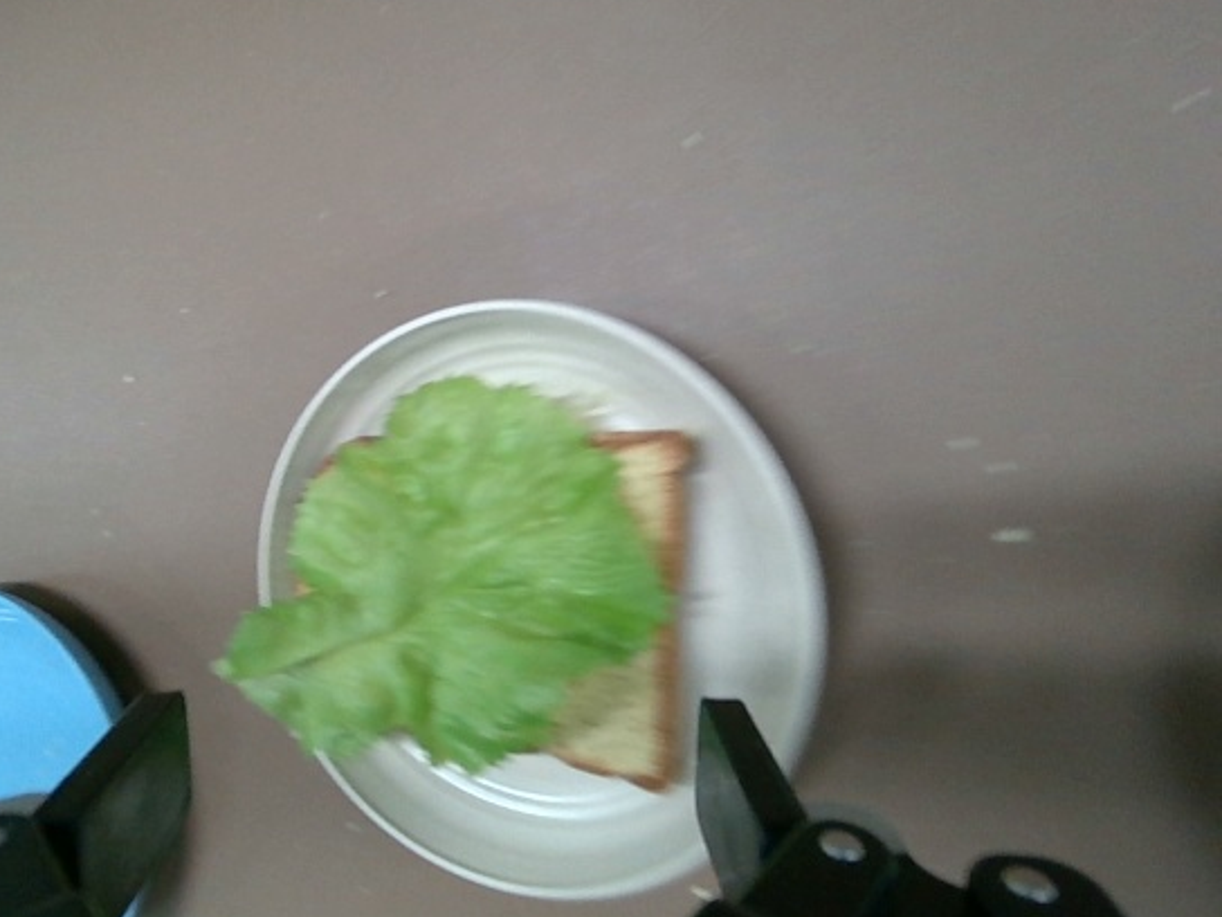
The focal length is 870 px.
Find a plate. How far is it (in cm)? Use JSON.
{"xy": [535, 825], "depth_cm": 30.2}
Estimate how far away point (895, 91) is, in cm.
26.2
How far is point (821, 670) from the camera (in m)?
0.276
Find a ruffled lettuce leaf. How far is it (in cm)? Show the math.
Pixel: (470, 556)
Edges: (321, 751), (588, 435)
Size in the image = sqrt((588 - 321)**2 + (751 - 435)**2) = 414 px
True size ~ 13.1 cm
Distance = focal length * true size / size in the image = 870 * 13.1 / 414 = 27.5 cm
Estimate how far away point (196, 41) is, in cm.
37.1
